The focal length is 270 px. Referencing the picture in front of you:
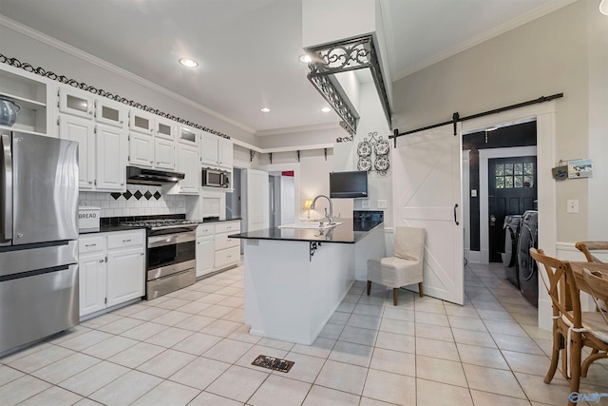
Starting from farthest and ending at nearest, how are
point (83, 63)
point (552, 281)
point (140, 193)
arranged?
point (140, 193) > point (83, 63) > point (552, 281)

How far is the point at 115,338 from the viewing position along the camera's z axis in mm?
2434

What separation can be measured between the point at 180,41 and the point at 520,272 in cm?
504

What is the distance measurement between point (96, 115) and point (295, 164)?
3849 millimetres

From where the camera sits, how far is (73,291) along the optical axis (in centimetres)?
255

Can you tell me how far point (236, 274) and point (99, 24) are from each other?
12.2ft

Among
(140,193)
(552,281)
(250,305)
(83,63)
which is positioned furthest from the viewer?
(140,193)

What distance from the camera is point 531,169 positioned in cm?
510

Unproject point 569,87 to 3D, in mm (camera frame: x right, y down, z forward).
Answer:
(2389, -1043, 2414)

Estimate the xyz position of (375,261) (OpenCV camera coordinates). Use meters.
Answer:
(0.92, 0.74, 3.43)

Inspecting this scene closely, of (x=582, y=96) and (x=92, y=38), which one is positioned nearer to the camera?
(x=582, y=96)

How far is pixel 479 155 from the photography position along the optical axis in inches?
211

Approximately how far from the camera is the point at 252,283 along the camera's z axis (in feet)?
8.23

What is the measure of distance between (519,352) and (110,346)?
3.39 metres

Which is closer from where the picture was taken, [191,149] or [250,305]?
[250,305]

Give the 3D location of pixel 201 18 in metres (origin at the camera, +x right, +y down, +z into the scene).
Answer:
(-0.98, -1.76, 2.57)

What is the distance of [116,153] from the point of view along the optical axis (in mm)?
3248

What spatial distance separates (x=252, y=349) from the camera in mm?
2246

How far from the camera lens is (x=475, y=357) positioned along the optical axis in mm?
2090

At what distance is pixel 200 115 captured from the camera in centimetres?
492

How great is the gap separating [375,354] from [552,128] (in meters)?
2.59

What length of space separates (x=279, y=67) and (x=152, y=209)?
2.78 meters

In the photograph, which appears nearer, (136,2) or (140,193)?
(136,2)
